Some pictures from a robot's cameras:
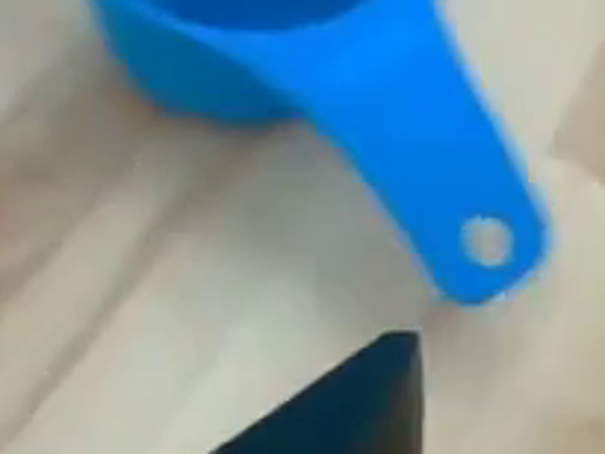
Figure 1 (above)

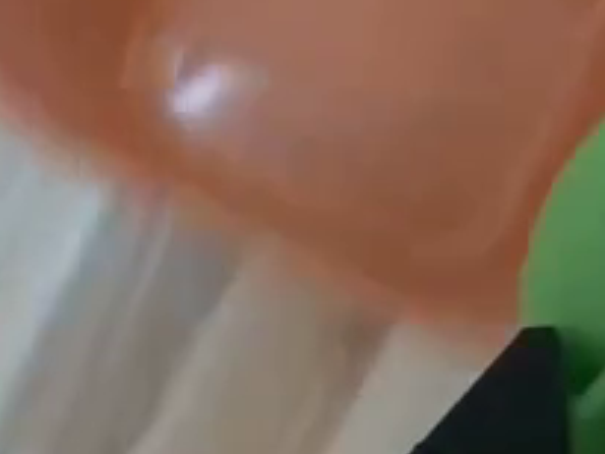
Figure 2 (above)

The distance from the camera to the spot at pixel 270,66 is 10.0 inches.
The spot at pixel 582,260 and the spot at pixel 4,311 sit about 7.1 inches from each other.
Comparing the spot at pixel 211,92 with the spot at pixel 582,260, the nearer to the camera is the spot at pixel 582,260.
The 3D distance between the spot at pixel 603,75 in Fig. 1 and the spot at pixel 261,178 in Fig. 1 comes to 4.1 inches.
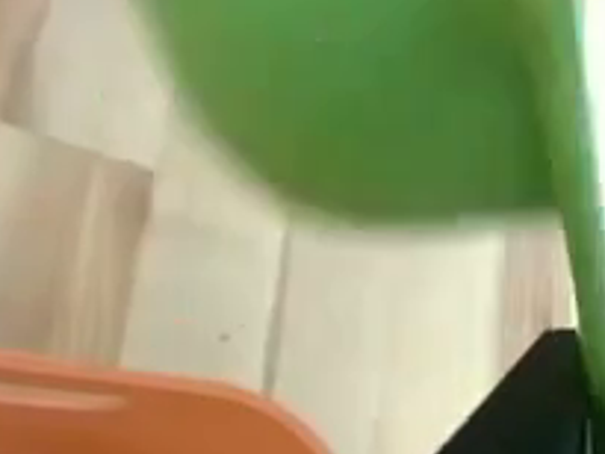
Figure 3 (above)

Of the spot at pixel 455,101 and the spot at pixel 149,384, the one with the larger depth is the spot at pixel 149,384.
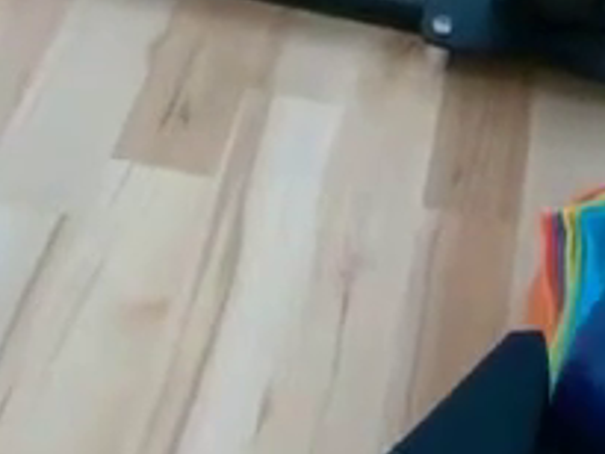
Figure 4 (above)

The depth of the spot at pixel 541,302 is 15.3 inches.
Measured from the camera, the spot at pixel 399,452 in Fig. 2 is 10.0 inches away.
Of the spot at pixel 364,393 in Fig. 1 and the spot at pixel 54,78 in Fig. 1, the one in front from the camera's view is the spot at pixel 364,393 in Fig. 1.
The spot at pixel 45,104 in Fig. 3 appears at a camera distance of 10.9 inches.
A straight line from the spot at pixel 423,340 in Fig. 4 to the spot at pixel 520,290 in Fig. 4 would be 2.0 inches long.
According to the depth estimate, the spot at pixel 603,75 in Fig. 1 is 10.5 inches from the camera.
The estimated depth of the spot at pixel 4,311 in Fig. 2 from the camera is 10.0 inches.
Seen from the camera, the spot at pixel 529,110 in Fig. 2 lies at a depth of 10.2 inches.
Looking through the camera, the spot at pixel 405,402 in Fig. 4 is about 14.8 inches away.
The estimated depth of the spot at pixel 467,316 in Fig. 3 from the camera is 14.0 inches.
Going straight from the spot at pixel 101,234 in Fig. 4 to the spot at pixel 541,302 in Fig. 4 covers 7.2 inches.
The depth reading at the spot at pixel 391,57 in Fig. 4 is 18.9 inches.
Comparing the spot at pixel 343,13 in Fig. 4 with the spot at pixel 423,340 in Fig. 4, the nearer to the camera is the spot at pixel 423,340 in Fig. 4.
